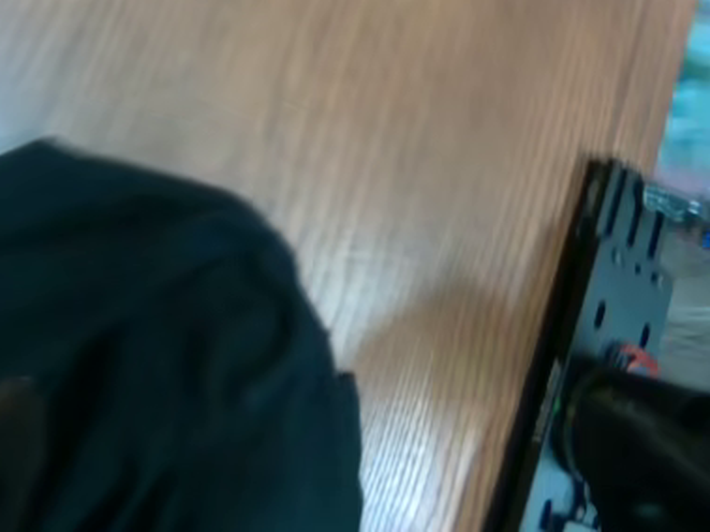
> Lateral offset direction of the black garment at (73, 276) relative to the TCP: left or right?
left
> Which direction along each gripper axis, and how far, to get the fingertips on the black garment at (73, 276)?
left 0.096 meters, then down 0.064 meters, then forward 0.135 meters
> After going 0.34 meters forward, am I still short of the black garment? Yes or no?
no
